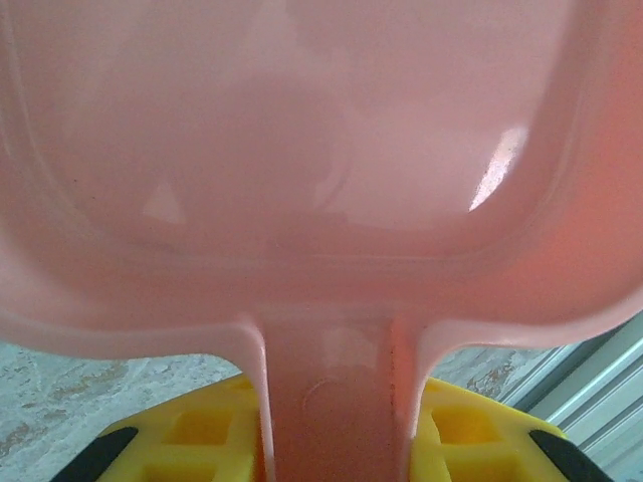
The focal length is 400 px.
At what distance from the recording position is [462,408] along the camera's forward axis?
0.068 meters

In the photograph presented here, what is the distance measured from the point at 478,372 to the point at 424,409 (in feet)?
0.404

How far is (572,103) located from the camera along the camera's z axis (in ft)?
0.296

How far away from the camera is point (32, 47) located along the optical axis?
7.8 cm

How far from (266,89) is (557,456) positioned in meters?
0.084

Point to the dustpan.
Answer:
(301, 151)

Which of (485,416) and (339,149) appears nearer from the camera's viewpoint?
(485,416)

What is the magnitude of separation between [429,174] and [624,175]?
0.131 feet

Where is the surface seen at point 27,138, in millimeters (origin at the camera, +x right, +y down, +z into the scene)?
(-61, -21, 80)

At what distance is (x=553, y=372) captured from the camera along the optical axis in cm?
20.0

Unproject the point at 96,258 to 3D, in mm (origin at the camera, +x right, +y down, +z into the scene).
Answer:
(-48, 4, 81)

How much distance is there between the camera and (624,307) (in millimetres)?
67

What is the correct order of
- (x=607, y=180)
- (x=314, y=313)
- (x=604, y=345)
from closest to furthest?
(x=314, y=313) → (x=607, y=180) → (x=604, y=345)

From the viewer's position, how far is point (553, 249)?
8.5cm

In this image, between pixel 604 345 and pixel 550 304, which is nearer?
pixel 550 304

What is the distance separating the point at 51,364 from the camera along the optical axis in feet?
0.460

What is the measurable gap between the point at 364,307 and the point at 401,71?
54mm

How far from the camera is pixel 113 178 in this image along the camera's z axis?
0.085 m
